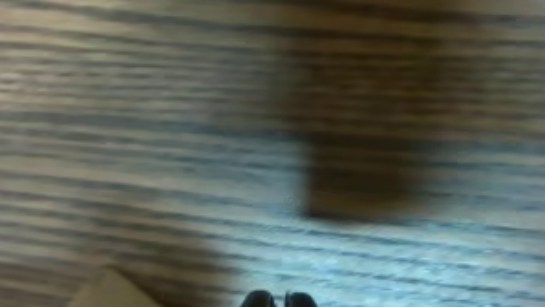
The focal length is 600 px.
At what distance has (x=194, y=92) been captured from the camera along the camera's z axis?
110mm

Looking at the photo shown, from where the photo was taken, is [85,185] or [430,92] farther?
[85,185]

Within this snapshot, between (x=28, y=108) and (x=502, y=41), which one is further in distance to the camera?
(x=28, y=108)

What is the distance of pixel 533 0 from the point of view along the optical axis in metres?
0.092

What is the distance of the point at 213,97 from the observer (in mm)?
109

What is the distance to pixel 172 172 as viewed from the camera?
0.383ft

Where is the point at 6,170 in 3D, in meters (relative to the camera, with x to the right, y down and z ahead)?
(-0.056, 0.003, 0.125)

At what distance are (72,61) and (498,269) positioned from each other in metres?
0.089

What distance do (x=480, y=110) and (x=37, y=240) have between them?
0.310ft

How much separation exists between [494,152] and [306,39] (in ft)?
0.125

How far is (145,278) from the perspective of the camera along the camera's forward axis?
12.8cm

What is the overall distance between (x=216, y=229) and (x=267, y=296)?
0.030 m

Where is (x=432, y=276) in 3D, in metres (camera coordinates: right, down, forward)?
(0.030, 0.023, 0.113)

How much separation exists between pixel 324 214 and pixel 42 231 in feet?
0.200

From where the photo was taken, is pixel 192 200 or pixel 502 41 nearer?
pixel 502 41

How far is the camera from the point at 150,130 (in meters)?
0.115

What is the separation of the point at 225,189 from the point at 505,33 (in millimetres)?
58

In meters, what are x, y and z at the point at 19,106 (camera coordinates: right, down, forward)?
(-0.051, -0.009, 0.119)

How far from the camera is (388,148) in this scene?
4.17 inches

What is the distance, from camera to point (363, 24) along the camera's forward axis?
99 millimetres

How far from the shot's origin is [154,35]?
0.107 m
